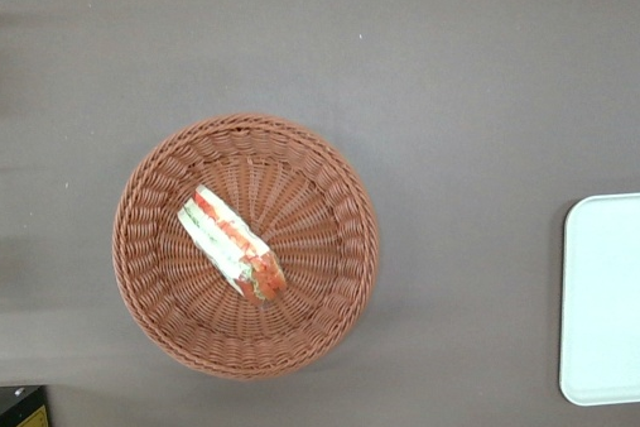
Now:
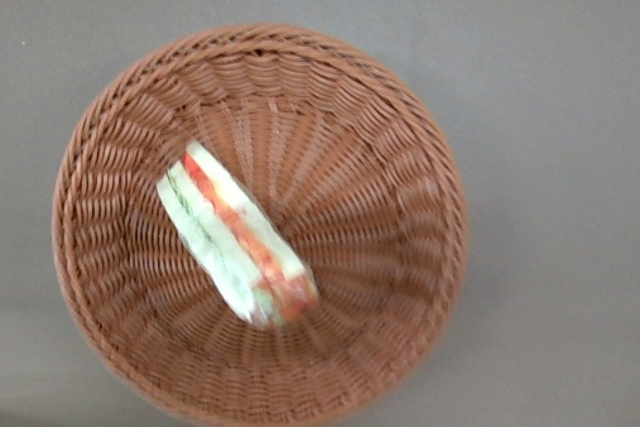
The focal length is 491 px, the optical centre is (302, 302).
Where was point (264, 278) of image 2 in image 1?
[248, 257]
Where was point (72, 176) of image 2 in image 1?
[126, 208]
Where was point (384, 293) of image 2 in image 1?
[330, 278]
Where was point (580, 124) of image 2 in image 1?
[448, 161]
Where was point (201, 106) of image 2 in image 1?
[204, 163]
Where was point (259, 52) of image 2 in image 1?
[238, 129]
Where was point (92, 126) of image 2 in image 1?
[139, 178]
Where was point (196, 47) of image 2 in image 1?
[201, 128]
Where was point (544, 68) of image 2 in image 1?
[419, 128]
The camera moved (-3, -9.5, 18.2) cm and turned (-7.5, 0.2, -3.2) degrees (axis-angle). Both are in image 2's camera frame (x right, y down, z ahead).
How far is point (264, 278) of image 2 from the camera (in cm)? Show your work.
Same point in image 1: (248, 257)
Lens distortion: small
Corrected for the turn = (248, 257) rotated by (7.5, -0.2, 3.2) degrees = (250, 188)
Disparity in y = 188 - 278 = -90 px
Pixels from centre = 188 - 302 = -114 px
Depth = (focal length · move down - pixels from centre · move ahead) / disparity = (491 · (-9.5) - (-114) · 18.2) / (-90) = (-4664.5 - (-2074.8)) / (-90) = -2589.7 / (-90) = 28.8 cm
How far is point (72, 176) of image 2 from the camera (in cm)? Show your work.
Same point in image 1: (126, 208)
Lens distortion: small
Corrected for the turn = (126, 208) rotated by (7.5, -0.2, 3.2) degrees = (125, 129)
Disparity in x = 125 - 72 = 53 px
Pixels from centre = 125 - 302 = -177 px
Depth = (focal length · move right - pixels from centre · move ahead) / disparity = (491 · (-3) - (-177) · 18.2) / 53 = (-1473 - (-3221.4)) / 53 = 1748.4 / 53 = 33.0 cm
